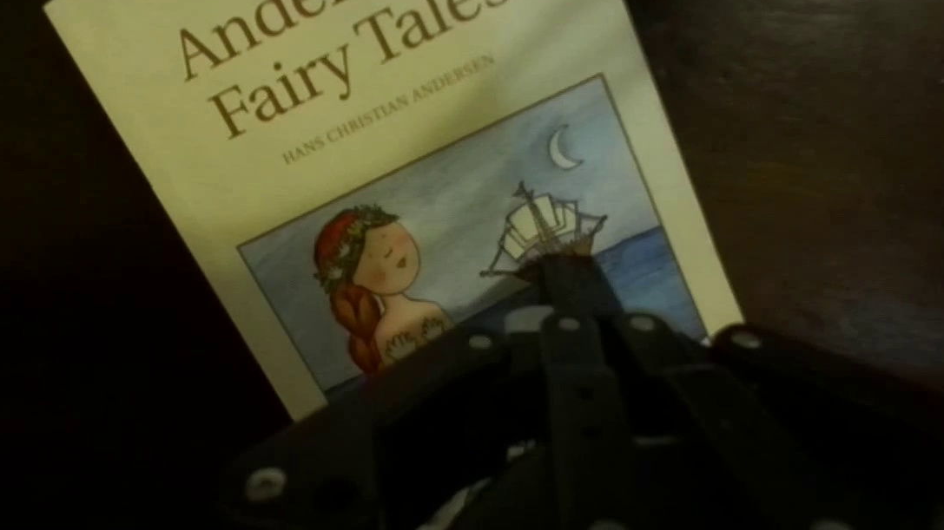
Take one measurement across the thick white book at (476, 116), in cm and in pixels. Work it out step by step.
True size ≈ 13.8 cm
Opposite edges: (177, 228), (643, 55)
Apparent size = √((643 − 177)² + (228 − 55)²) = 497 px
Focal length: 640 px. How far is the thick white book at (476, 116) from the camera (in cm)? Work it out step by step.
Distance = focal length × true size ÷ apparent size = 640 × 13.8 ÷ 497 = 17.8 cm
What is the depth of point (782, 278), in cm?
18.5
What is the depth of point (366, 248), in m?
0.181
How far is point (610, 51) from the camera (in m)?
0.169
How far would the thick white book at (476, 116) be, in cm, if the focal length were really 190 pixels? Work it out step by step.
Distance = focal length × true size ÷ apparent size = 190 × 13.8 ÷ 497 = 5.3 cm
